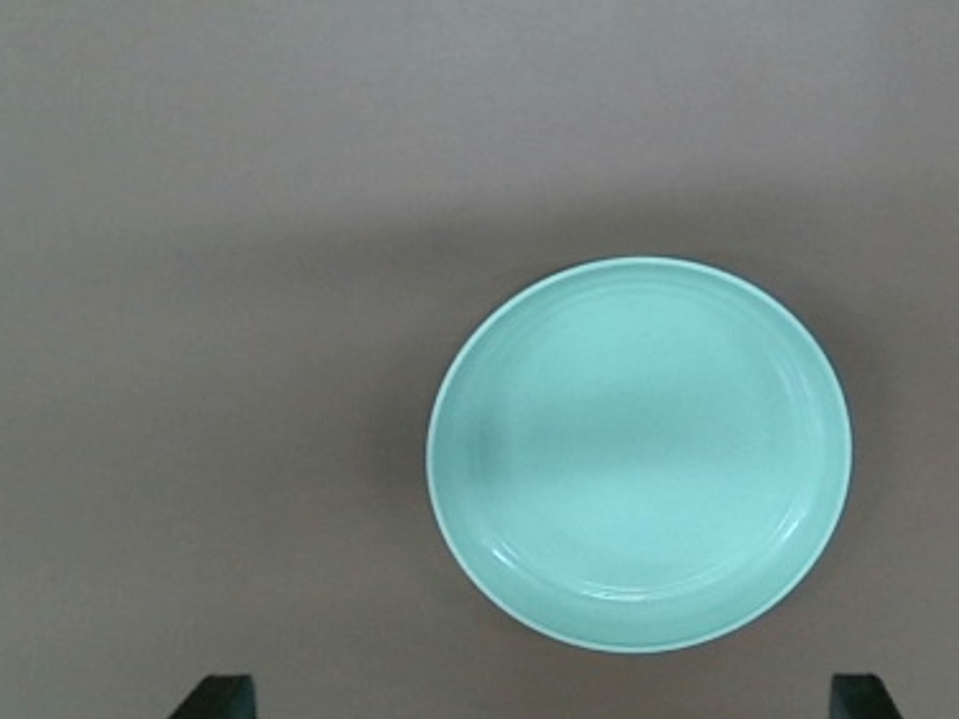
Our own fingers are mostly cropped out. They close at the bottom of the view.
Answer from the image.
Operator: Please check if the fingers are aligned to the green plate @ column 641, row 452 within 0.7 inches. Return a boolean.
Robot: false
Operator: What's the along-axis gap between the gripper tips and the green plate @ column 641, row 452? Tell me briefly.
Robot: 12.3 inches ahead.
